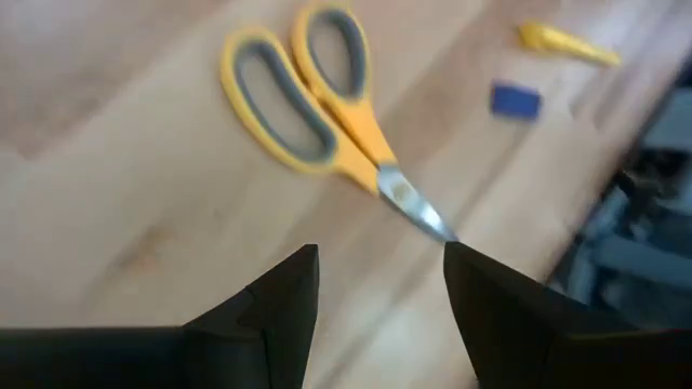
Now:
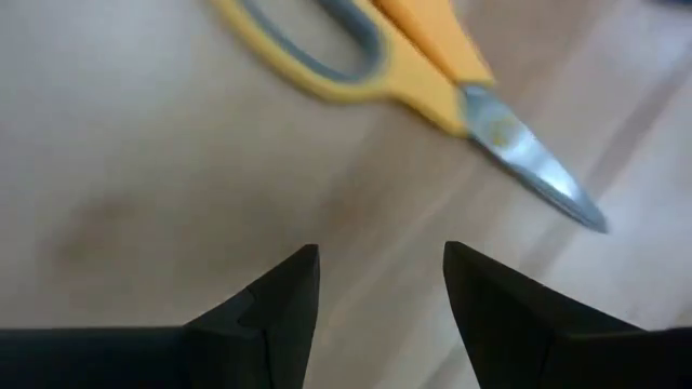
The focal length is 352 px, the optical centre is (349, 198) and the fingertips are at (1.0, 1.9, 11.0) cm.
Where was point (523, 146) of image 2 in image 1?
[412, 197]
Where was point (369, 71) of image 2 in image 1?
[325, 156]
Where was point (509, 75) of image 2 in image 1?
[407, 157]
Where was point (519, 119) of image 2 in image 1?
[409, 183]
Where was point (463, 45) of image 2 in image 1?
[380, 139]
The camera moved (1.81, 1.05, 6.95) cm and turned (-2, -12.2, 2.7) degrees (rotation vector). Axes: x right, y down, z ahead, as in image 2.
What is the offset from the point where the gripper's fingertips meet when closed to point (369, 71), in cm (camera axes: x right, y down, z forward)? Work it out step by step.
Match in image 1: (325, 156)
Lens distortion: small
With the camera's turn undone = (325, 156) rotated by (2, 12.2, -2.7) degrees = (398, 142)
Disparity in y = 142 - 71 = 71 px
Pixels from centre = 142 - 198 = -56 px
Depth = (focal length × move down - pixels from centre × move ahead) / disparity = (352 × 1.05 - (-56) × 6.95) / 71 = (369.6 - (-389.2)) / 71 = 758.8 / 71 = 10.7 cm
Right of the camera = (x - centre x) × depth / focal length = (369 - 349) × 10.7 / 352 = 0.6 cm
Down from the camera = (y - centre y) × depth / focal length = (71 - 198) × 10.7 / 352 = -3.9 cm
From the fingertips = (right, down, depth) - fingertips = (0.6, -3.9, 10.7) - (1.0, 1.9, 11.0) = (-0.4, -5.8, -0.3) cm
If I closed now, would that point be between the fingertips? no
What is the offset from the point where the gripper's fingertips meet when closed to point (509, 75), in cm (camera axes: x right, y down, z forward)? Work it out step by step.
Match in image 1: (407, 157)
Lens distortion: small
With the camera's turn undone = (407, 157) rotated by (2, 12.2, -2.7) degrees = (486, 137)
Disparity in y = 137 - 75 = 62 px
Pixels from centre = 137 - 198 = -61 px
Depth = (focal length × move down - pixels from centre × move ahead) / disparity = (352 × 1.05 - (-61) × 6.95) / 62 = (369.6 - (-423.95)) / 62 = 793.55 / 62 = 12.8 cm
Right of the camera = (x - centre x) × depth / focal length = (509 - 349) × 12.8 / 352 = 5.8 cm
Down from the camera = (y - centre y) × depth / focal length = (75 - 198) × 12.8 / 352 = -4.5 cm
From the fingertips = (right, down, depth) - fingertips = (5.8, -4.5, 12.8) - (1.0, 1.9, 11.0) = (4.8, -6.4, 1.8) cm
If I closed now, would that point be between the fingertips? no
